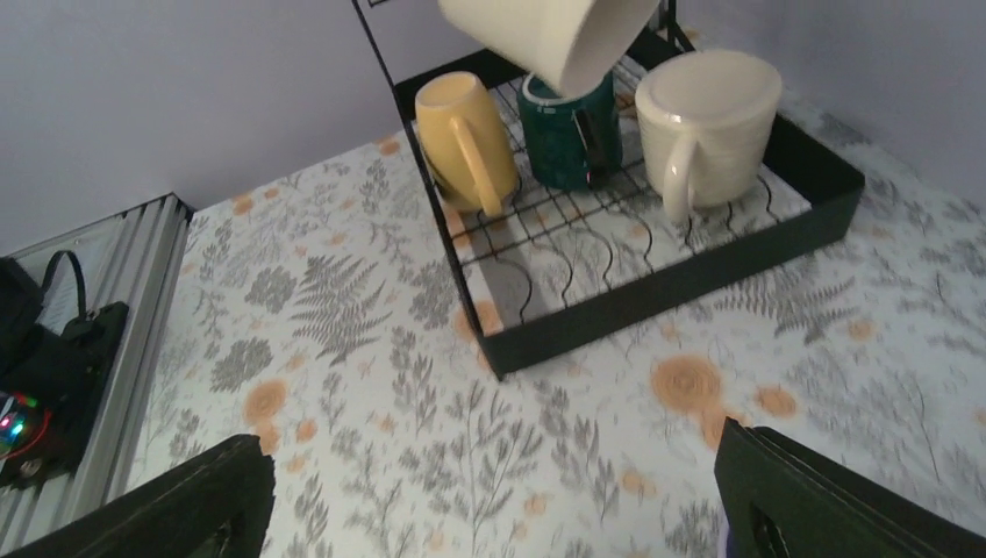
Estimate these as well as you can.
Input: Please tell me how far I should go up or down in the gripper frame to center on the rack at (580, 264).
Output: Down: 10.1 cm.
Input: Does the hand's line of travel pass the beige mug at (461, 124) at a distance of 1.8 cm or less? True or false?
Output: False.
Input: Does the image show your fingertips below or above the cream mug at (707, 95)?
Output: Below.
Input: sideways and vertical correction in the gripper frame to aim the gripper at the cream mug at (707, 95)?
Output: Right: 14.4 cm / up: 4.0 cm.
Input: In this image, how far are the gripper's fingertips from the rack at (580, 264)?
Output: 35.2 cm.
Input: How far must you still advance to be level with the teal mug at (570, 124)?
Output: 35.7 cm.
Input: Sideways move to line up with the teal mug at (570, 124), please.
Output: Right: 5.0 cm.
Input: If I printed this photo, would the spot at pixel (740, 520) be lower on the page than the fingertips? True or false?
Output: True.
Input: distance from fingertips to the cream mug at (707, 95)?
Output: 35.2 cm.
